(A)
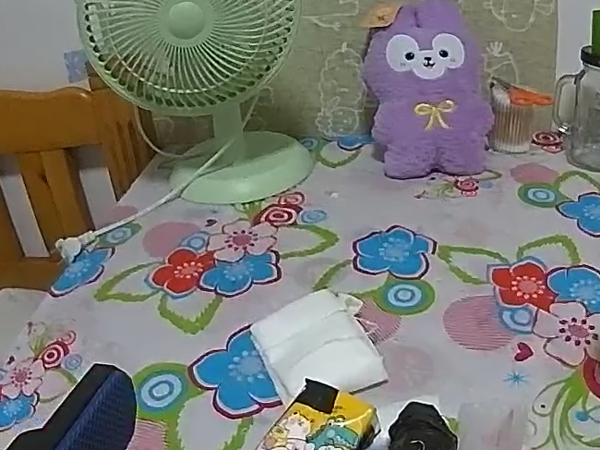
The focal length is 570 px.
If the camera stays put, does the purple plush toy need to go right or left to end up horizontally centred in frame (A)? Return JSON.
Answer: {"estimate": "left"}
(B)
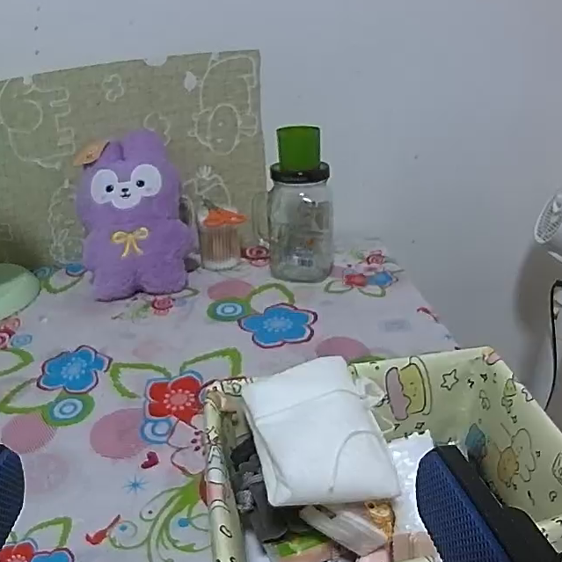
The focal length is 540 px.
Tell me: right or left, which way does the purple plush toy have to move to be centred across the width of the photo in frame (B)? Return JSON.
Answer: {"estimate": "right"}
